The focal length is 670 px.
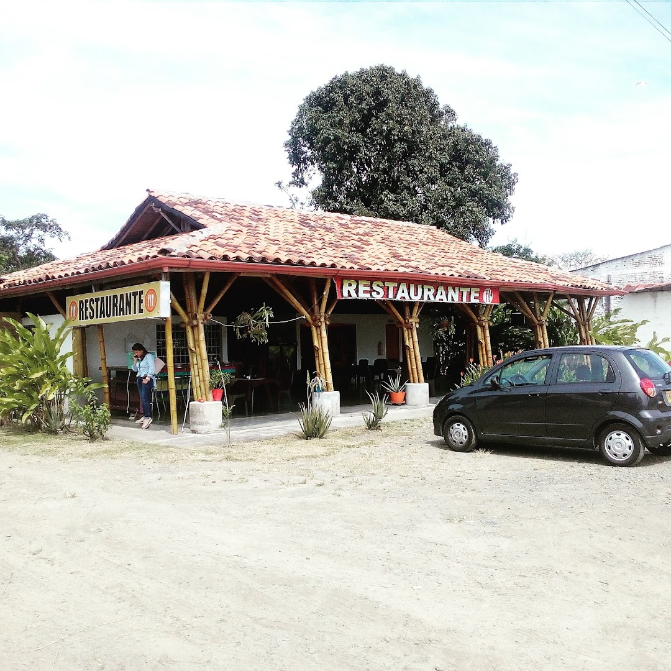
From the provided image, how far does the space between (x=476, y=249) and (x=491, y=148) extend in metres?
10.5

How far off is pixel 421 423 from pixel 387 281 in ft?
10.1

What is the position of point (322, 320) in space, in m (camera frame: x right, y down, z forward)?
(-0.25, -0.28, 13.10)

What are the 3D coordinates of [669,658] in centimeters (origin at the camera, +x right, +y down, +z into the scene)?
(167, 161, 337)

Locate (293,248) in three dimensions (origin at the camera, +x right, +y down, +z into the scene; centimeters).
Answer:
(-81, -170, 1309)

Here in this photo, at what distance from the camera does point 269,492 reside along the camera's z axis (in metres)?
7.12

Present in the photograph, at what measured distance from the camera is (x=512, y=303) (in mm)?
17891

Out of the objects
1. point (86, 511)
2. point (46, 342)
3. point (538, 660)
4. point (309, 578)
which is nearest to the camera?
point (538, 660)

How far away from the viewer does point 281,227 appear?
15383mm

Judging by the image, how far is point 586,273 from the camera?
34.8 metres

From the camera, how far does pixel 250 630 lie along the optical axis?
149 inches

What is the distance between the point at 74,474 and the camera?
27.5 feet

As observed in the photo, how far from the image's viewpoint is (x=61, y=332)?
1208 cm

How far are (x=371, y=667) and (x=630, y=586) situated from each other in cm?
197

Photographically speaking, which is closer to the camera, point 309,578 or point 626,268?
point 309,578

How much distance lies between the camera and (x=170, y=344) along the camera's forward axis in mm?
11008

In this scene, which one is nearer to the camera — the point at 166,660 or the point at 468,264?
the point at 166,660

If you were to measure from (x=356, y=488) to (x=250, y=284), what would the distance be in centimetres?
874

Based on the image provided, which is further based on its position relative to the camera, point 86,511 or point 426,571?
point 86,511

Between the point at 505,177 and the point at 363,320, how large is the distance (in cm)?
1249

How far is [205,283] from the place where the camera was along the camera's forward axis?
11.2m

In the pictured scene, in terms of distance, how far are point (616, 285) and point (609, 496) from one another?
28.6 metres

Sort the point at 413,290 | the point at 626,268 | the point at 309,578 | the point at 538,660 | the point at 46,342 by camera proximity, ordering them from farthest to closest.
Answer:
the point at 626,268
the point at 413,290
the point at 46,342
the point at 309,578
the point at 538,660
